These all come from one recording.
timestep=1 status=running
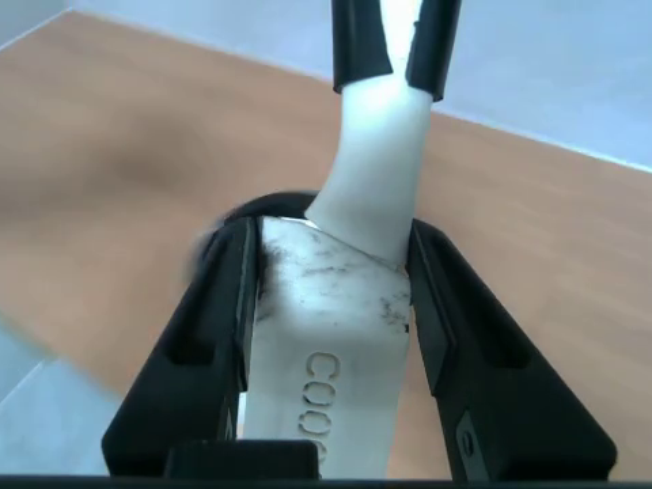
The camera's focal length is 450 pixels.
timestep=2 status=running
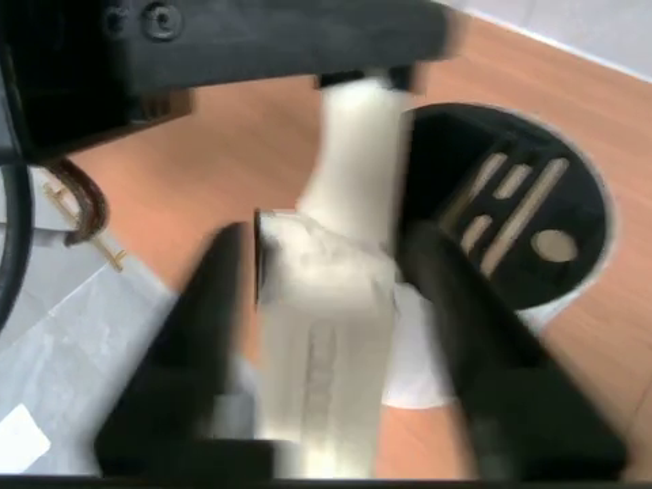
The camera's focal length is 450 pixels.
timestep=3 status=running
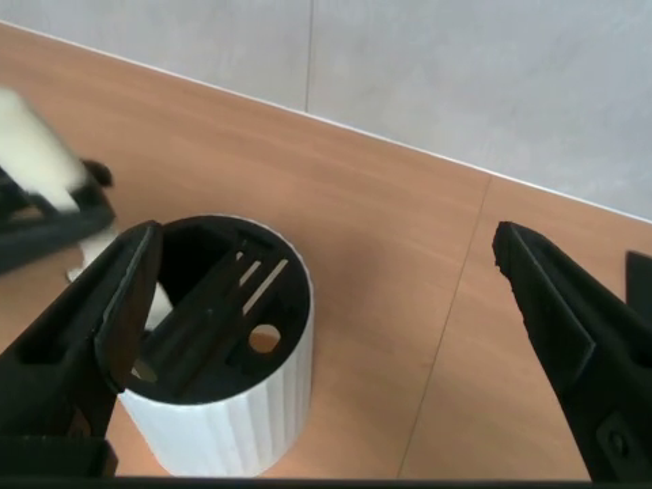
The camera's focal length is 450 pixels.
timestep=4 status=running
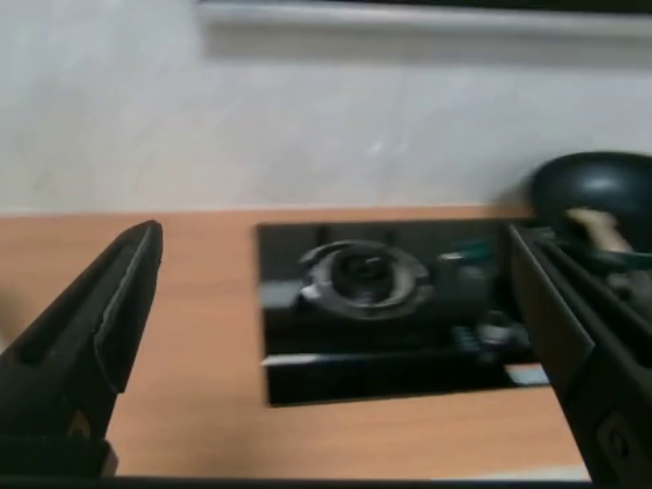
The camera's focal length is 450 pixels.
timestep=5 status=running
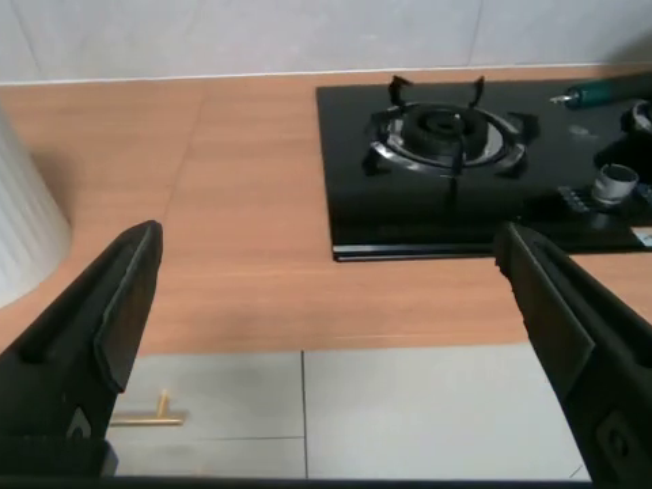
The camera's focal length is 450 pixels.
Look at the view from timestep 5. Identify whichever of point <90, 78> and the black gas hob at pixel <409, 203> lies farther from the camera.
Point <90, 78>
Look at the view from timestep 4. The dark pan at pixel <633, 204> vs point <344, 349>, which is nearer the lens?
Point <344, 349>
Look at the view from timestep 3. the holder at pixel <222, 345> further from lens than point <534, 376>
No
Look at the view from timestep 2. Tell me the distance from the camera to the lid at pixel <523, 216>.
25.1cm
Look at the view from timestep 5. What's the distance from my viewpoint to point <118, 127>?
64.1cm
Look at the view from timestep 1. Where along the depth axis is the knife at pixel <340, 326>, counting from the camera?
12.5cm
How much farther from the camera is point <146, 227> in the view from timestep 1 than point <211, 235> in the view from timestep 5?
13.0cm
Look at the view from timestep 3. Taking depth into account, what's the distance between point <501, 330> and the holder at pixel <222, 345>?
36.0cm
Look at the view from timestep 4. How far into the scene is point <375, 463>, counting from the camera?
46.4cm
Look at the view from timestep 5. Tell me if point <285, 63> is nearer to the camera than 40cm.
No
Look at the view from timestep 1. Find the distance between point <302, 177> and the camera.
64.7cm
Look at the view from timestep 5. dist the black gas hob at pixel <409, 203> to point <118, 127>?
44.2cm
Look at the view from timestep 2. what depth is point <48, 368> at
119.1cm
